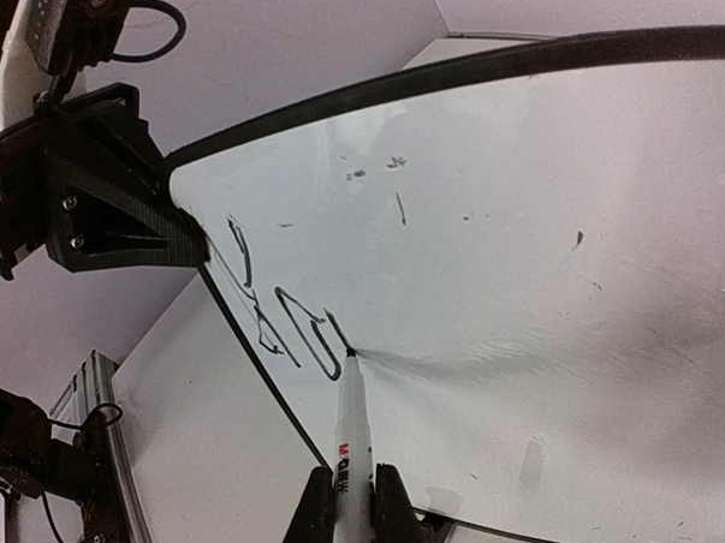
Could you estimate how far the marker at (351, 430) is from the camera?
=> about 0.112 m
Could you estimate how far pixel (601, 141) is from the camera?
=> about 0.067 m
Could you estimate how far pixel (370, 394) is from the camera?
=> about 0.159 m
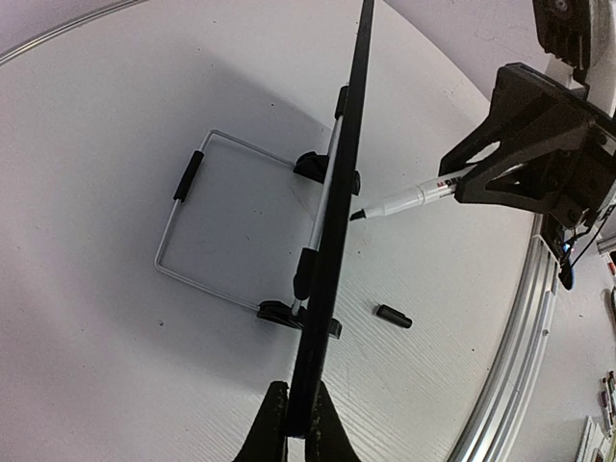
Could you estimate how far the whiteboard at (340, 208) is from the camera?
=> about 0.079 m
Could you estimate how far pixel (445, 166) is from the camera?
=> about 0.155 m
Could you estimate how far pixel (507, 163) is from the camera?
=> about 0.134 m
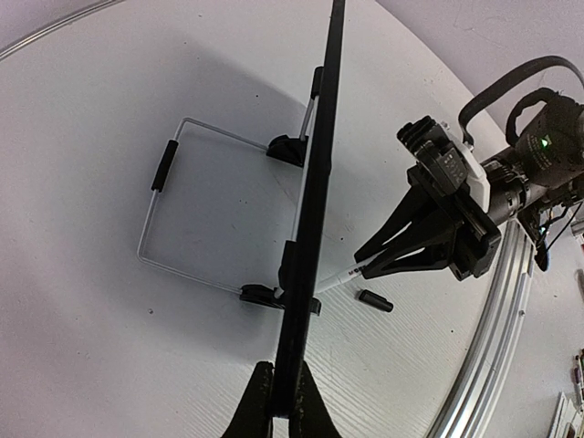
Could you estimate how far the board at (315, 210) is from the camera?
=> about 0.075 m
Could you estimate how far pixel (57, 101) is from the camera?
=> about 0.268 m
Could you estimate how far pixel (108, 324) is from the camera?
=> about 0.221 m
